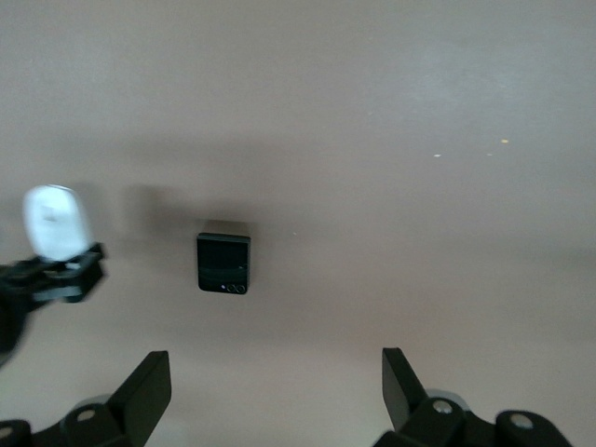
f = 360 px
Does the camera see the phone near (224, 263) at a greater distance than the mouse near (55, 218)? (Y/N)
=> Y
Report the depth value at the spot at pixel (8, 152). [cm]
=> I'd estimate 48.1 cm.
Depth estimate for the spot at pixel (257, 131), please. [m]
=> About 0.450 m from the camera.
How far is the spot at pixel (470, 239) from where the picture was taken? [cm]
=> It's 47.1 cm away.
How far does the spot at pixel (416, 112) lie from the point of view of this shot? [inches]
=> That's 16.9 in.
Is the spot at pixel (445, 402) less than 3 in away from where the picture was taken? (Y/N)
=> N
